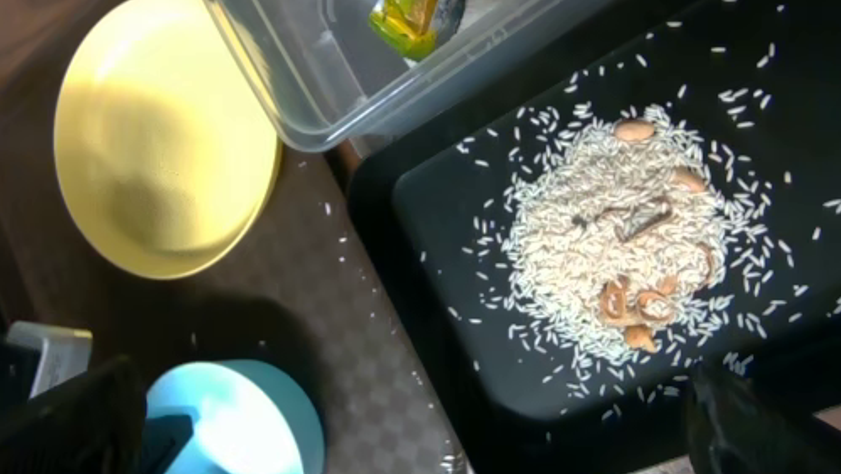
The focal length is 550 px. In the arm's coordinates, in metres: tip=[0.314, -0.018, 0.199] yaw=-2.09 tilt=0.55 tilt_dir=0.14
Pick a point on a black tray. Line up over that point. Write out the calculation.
Black tray: at (543, 452)
Going straight down, the gripper lands at: (545, 273)
Gap right in the image ≈ 0.001 m
Gap up in the image ≈ -0.094 m
Image right, in the arm's axes = (cos(yaw), sin(yaw)) = (cos(-2.09), sin(-2.09)) = (-0.496, -0.868)
Image up, in the arm's axes = (-sin(yaw), cos(yaw)) = (0.868, -0.496)
Move = gap right × image right + gap up × image up = 0.001 × (-0.496, -0.868) + (-0.094) × (0.868, -0.496) = (-0.082, 0.046) m
New position = tip + move = (0.314, -0.018) + (-0.082, 0.046) = (0.232, 0.028) m
Distance to move = √((-0.082)² + 0.046²) = 0.094 m
Lined up before moving (within 0.02 m)? 0.094 ≥ 0.02, so no
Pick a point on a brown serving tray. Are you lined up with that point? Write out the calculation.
Brown serving tray: at (285, 307)
Going straight down, the gripper lands at: (545, 273)
Gap right in the image ≈ -0.158 m
Gap up in the image ≈ -0.030 m
Image right, in the arm's axes = (cos(yaw), sin(yaw)) = (cos(-2.09), sin(-2.09)) = (-0.496, -0.868)
Image up, in the arm's axes = (-sin(yaw), cos(yaw)) = (0.868, -0.496)
Move = gap right × image right + gap up × image up = -0.158 × (-0.496, -0.868) + (-0.030) × (0.868, -0.496) = (0.052, 0.152) m
New position = tip + move = (0.314, -0.018) + (0.052, 0.152) = (0.366, 0.134) m
Distance to move = √(0.052² + 0.152²) = 0.161 m
Lined up (within 0.02 m)? 0.161 ≥ 0.02, so no
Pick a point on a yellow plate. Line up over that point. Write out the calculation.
Yellow plate: at (166, 135)
Going straight down, the gripper lands at: (545, 273)
Gap right in the image ≈ -0.251 m
Gap up in the image ≈ 0.081 m
Image right, in the arm's axes = (cos(yaw), sin(yaw)) = (cos(-2.09), sin(-2.09)) = (-0.496, -0.868)
Image up, in the arm's axes = (-sin(yaw), cos(yaw)) = (0.868, -0.496)
Move = gap right × image right + gap up × image up = -0.251 × (-0.496, -0.868) + 0.081 × (0.868, -0.496) = (0.195, 0.178) m
New position = tip + move = (0.314, -0.018) + (0.195, 0.178) = (0.509, 0.160) m
Distance to move = √(0.195² + 0.178²) = 0.264 m
Lined up before moving (within 0.02 m)? 0.264 ≥ 0.02, so no
